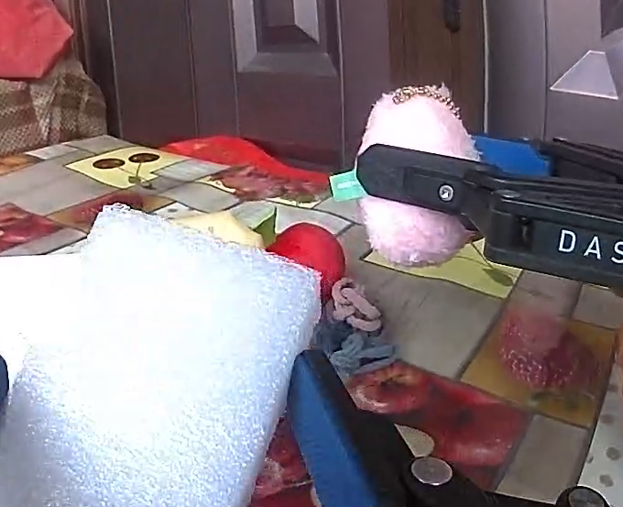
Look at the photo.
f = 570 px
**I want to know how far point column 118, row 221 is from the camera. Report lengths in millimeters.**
roughly 119 millimeters

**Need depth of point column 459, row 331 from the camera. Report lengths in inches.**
roughly 13.6 inches

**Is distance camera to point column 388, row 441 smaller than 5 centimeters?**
no

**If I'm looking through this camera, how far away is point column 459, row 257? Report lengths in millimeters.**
roughly 438 millimeters

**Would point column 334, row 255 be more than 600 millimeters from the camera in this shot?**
no

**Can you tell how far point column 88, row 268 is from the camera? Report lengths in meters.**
roughly 0.113 meters

